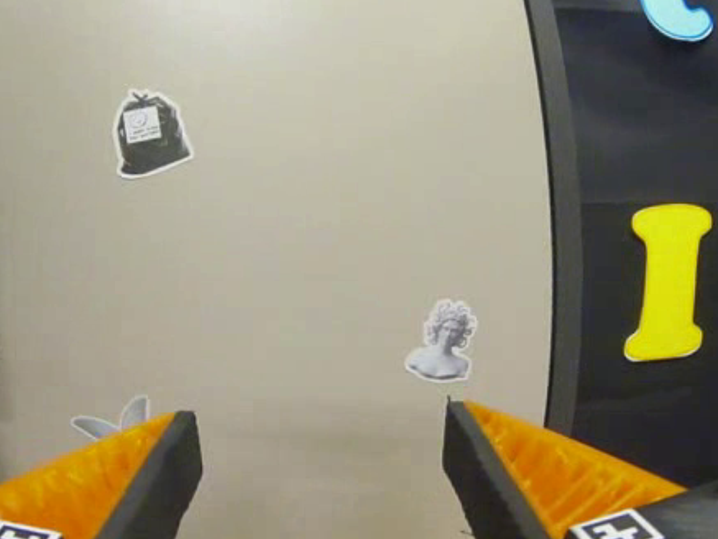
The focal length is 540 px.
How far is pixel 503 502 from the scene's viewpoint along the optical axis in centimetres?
10.6

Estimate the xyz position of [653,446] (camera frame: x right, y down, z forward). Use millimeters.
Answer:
(511, 373, 778)

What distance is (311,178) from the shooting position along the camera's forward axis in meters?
0.265

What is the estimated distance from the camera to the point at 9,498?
0.090 metres

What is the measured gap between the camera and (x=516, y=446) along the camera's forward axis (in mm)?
132

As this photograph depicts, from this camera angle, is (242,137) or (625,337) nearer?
(242,137)

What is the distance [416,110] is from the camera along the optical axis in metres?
0.262

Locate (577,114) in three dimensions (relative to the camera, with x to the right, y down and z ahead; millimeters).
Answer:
(353, -263, 757)

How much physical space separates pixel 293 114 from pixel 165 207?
89 mm

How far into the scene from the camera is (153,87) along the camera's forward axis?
0.848 feet

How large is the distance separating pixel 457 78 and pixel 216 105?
0.131m

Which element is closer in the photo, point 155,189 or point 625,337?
point 155,189

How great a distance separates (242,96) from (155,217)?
0.288ft

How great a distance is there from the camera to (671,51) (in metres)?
0.722

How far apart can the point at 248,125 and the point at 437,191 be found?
10.6 cm

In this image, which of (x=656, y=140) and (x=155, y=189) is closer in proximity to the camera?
(x=155, y=189)

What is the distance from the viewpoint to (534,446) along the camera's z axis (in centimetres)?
12.9

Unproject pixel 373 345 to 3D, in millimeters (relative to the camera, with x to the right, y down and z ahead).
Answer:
(8, 45, 273)

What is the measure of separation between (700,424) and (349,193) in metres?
0.874

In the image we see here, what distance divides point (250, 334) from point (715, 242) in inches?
31.63

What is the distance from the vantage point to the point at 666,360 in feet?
2.517

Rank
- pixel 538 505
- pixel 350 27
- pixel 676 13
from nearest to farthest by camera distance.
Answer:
pixel 538 505 < pixel 350 27 < pixel 676 13

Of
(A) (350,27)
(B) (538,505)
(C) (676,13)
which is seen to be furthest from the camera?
(C) (676,13)
